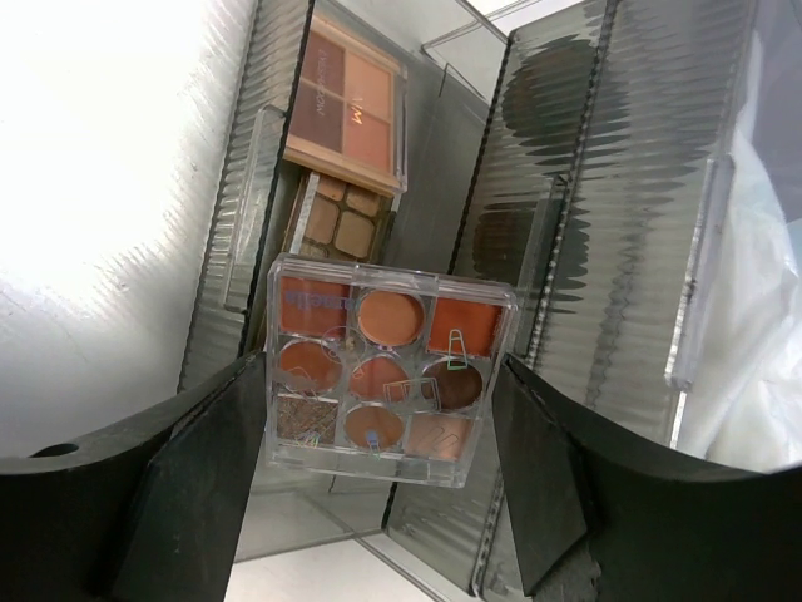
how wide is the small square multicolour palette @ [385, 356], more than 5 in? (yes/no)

No.

